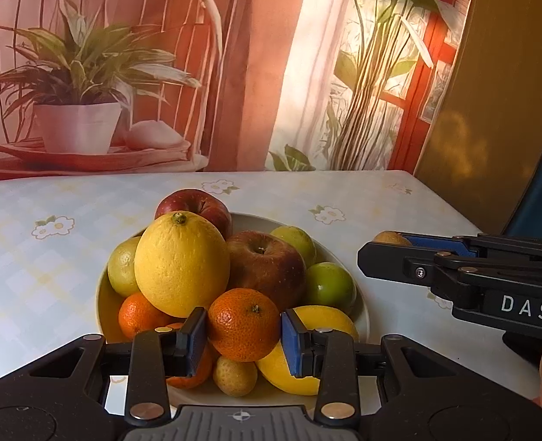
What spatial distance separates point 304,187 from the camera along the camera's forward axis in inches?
17.42

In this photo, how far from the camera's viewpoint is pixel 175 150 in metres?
0.498

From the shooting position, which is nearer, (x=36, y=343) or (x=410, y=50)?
(x=36, y=343)

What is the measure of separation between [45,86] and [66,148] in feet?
0.351

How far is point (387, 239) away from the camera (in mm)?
173

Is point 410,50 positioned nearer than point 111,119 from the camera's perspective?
No

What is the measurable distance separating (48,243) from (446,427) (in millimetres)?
314

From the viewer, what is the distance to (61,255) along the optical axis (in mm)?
243

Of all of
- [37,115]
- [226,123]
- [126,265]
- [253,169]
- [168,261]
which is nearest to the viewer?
[168,261]

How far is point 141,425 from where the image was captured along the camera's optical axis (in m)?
0.052

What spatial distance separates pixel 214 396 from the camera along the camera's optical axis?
0.570 feet

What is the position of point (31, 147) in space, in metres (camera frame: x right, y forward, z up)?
(-0.372, 0.401, 0.122)

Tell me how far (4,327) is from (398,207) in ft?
1.592

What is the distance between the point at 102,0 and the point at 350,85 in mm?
434

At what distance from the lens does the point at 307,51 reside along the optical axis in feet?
1.595

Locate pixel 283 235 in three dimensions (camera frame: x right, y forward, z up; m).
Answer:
(0.010, 0.259, -0.011)

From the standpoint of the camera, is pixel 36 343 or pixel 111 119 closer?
pixel 36 343

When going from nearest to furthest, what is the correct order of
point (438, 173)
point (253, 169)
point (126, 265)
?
point (126, 265) < point (253, 169) < point (438, 173)

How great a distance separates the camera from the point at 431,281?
0.441 ft

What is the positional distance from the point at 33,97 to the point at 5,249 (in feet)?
0.876

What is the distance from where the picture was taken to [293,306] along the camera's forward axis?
0.670 ft

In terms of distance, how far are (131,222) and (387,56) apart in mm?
528

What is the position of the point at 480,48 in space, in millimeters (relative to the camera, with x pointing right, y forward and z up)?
(472, 535, 384)
